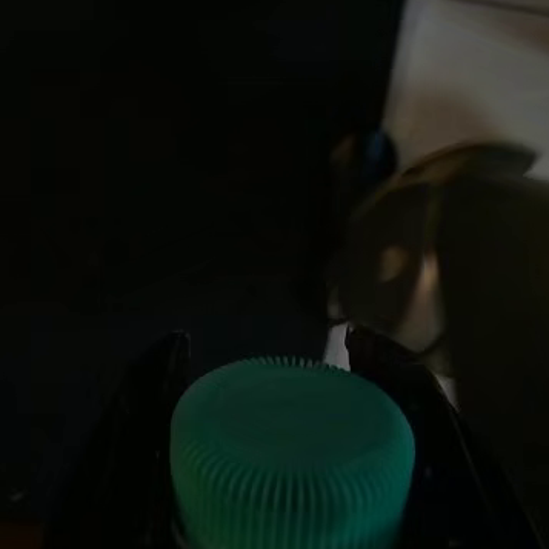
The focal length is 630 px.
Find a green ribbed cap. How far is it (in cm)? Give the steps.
Location: (294, 452)
Edges: (173, 481), (409, 481)
Size in the image = 409 − 173 = 236 px
Physical size ≈ 2.7 cm
Distance = focal length × physical size ÷ size in the image = 630 × 2.7 ÷ 236 = 7.2 cm
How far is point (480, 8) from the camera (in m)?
0.59
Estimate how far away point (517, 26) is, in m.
0.60
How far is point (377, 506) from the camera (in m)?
0.07
